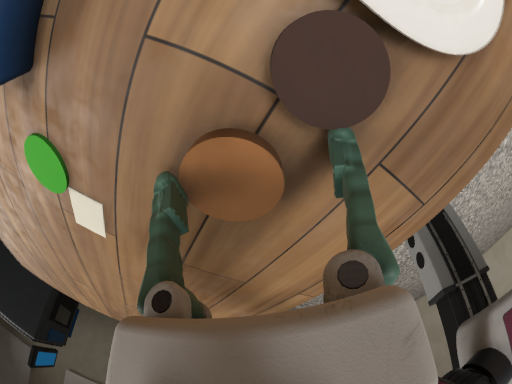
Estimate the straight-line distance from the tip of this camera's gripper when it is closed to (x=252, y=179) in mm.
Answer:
10

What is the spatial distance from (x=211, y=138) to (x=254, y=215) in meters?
0.068

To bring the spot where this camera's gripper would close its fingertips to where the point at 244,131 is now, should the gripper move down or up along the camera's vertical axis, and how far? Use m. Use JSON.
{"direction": "up", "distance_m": 0.019}

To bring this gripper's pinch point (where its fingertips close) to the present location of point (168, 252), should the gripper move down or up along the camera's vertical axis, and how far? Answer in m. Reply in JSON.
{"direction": "down", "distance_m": 0.046}

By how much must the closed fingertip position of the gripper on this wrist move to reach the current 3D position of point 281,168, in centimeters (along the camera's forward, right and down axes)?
(-0.4, 1.9, 0.3)

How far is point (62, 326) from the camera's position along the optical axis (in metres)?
2.107

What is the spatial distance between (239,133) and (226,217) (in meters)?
0.069

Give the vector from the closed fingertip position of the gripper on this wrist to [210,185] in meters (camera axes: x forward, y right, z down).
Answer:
(0.005, -0.028, 0.014)

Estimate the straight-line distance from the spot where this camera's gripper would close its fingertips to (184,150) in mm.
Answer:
48

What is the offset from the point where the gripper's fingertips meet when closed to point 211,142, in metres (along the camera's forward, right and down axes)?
(-0.016, -0.023, -0.011)

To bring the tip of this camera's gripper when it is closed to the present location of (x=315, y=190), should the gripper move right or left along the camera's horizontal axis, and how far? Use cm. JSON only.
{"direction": "right", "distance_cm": 4.9}

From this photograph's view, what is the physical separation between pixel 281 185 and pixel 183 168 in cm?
6.6

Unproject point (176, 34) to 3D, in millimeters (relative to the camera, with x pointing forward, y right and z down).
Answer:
(87, -44, -87)

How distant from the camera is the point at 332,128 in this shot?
0.109m

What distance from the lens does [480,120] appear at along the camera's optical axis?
0.099 metres

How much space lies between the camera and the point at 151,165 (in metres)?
0.145

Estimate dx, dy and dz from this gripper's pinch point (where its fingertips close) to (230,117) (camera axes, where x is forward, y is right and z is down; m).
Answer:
(-0.013, -0.012, -0.027)

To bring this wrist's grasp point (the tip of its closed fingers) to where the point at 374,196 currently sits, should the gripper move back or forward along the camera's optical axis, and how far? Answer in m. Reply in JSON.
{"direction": "forward", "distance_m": 0.025}

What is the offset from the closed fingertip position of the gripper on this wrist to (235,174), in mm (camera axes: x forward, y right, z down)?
(-1, -10, 7)

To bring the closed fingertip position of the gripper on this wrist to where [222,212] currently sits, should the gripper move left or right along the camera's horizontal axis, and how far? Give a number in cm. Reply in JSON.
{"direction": "left", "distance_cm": 2.2}
